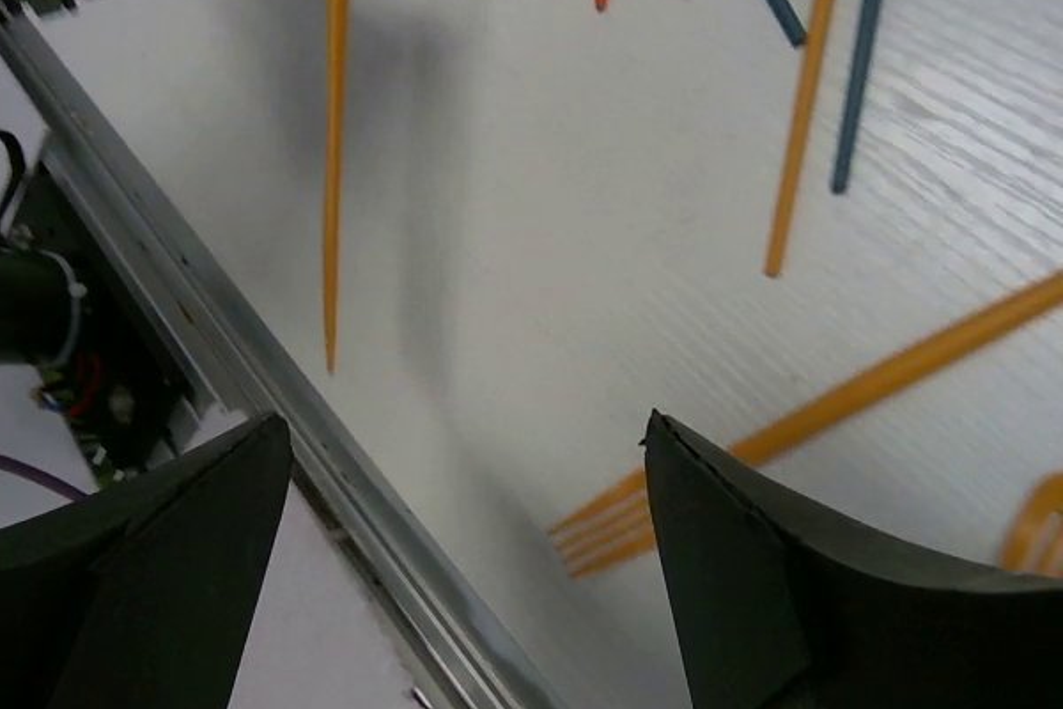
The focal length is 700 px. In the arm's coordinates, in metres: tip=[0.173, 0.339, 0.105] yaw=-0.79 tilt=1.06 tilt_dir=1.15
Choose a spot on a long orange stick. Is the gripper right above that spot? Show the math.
Long orange stick: at (332, 272)
Where the gripper would land: (630, 422)
Gap right in the image ~ -0.134 m
Gap up in the image ~ 0.061 m
Image right, in the arm's axes = (cos(yaw), sin(yaw)) = (cos(-0.79), sin(-0.79)) = (0.704, -0.710)
Image up, in the arm's axes = (-sin(yaw), cos(yaw)) = (0.710, 0.704)
Move = gap right * image right + gap up * image up = -0.134 * (0.704, -0.710) + 0.061 * (0.710, 0.704) = (-0.051, 0.138) m
Target = tip + move = (0.173, 0.339) + (-0.051, 0.138) = (0.122, 0.477) m
Length of the move = sqrt((-0.051)**2 + 0.138**2) = 0.147 m
Lined up (within 0.02 m)? 0.147 >= 0.02, so no
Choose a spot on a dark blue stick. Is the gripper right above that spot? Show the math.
Dark blue stick: at (853, 91)
Where the gripper would land: (630, 422)
Gap right in the image ~ 0.068 m
Gap up in the image ~ 0.093 m
Image right, in the arm's axes = (cos(yaw), sin(yaw)) = (cos(-0.79), sin(-0.79)) = (0.704, -0.710)
Image up, in the arm's axes = (-sin(yaw), cos(yaw)) = (0.710, 0.704)
Move = gap right * image right + gap up * image up = 0.068 * (0.704, -0.710) + 0.093 * (0.710, 0.704) = (0.114, 0.017) m
Target = tip + move = (0.173, 0.339) + (0.114, 0.017) = (0.287, 0.356) m
Length of the move = sqrt(0.114**2 + 0.017**2) = 0.115 m
Lined up (within 0.02 m)? 0.115 >= 0.02, so no
